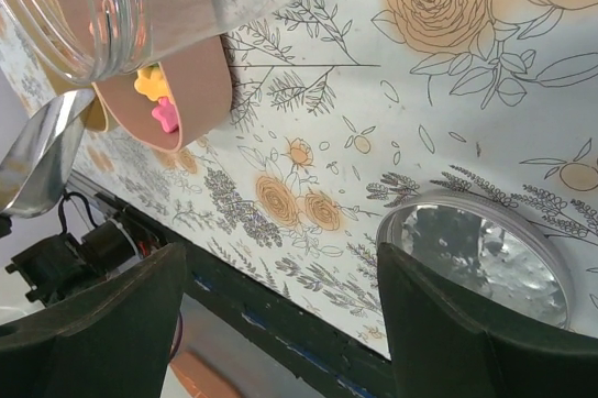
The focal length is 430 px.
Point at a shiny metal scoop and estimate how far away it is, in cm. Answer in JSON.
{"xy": [28, 183], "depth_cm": 30.8}
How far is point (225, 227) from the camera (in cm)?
37.2
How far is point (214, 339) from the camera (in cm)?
62.2
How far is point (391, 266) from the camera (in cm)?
12.9
